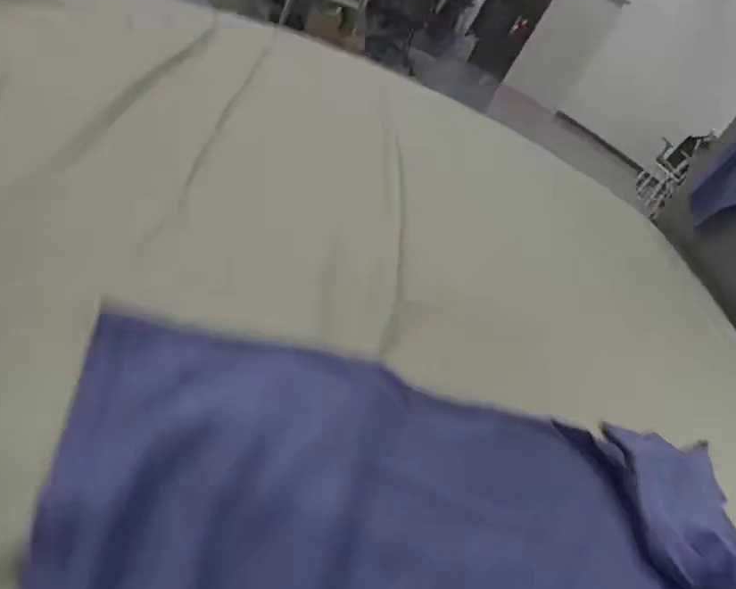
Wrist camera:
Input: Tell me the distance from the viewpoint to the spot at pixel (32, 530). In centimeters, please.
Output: Around 17 cm
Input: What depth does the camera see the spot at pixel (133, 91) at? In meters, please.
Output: Around 0.54 m
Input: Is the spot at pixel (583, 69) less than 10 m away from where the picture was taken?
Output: Yes
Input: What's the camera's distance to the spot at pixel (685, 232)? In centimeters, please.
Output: Around 128 cm
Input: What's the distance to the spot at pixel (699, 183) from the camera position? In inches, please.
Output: Around 48 in
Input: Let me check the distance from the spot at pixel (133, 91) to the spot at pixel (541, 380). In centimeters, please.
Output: Around 54 cm
